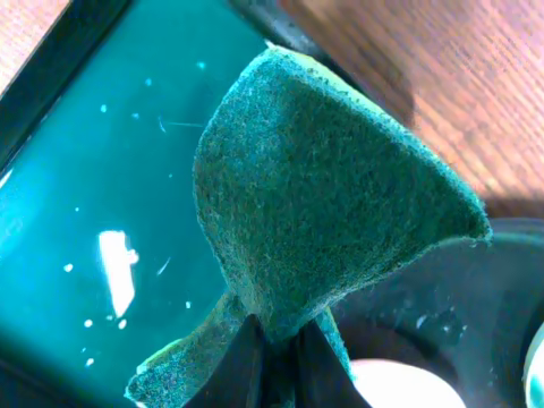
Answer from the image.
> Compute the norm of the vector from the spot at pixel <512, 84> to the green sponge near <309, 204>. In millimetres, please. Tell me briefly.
Straight line: 238 mm.
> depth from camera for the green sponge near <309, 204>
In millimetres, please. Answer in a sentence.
That's 82 mm.
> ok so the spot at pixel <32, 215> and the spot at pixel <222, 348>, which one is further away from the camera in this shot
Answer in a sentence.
The spot at pixel <32, 215> is farther.
